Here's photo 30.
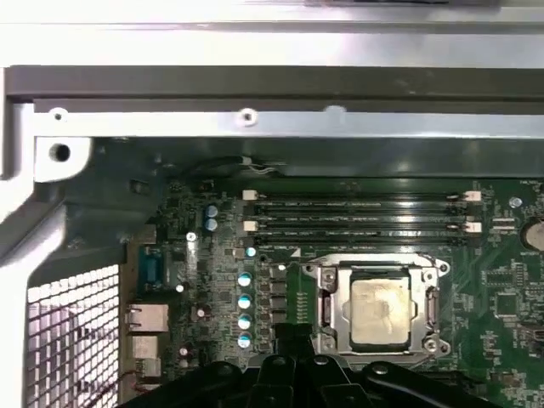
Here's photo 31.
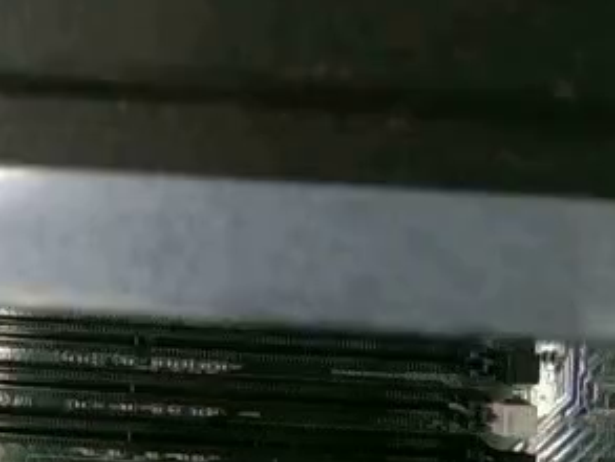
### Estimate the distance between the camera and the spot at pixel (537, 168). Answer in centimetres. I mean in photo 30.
About 20.8 centimeters.

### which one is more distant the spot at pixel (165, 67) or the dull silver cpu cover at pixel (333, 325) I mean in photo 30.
The dull silver cpu cover at pixel (333, 325).

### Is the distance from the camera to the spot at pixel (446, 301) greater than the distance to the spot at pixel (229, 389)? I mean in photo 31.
Nope.

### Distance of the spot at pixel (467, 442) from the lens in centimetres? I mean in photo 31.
About 18.7 centimeters.

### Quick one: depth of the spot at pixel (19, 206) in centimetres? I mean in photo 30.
About 9.1 centimeters.

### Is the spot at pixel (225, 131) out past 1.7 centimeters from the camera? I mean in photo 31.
Yep.

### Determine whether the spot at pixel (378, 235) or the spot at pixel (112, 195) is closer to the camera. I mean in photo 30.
The spot at pixel (112, 195).

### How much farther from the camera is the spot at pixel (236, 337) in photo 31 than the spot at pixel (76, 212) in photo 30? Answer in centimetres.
7.4 centimeters.

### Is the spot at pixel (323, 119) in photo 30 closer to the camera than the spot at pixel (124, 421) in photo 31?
Yep.

